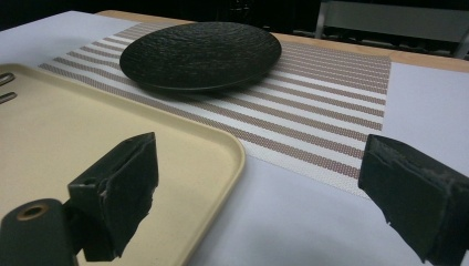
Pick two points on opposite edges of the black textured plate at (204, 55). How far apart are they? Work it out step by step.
Actual size ~ 20.0 cm
Edges: (122, 56), (279, 56)
Apparent size = 279 - 122 = 157 px
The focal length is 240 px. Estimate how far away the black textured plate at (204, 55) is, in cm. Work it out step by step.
Depth = focal length * actual size / apparent size = 240 * 20.0 / 157 = 30.6 cm
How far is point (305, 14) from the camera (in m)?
1.53
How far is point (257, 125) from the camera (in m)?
0.23
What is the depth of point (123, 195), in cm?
6.7
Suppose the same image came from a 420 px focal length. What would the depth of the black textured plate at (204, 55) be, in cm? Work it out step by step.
Depth = focal length * actual size / apparent size = 420 * 20.0 / 157 = 53.5 cm
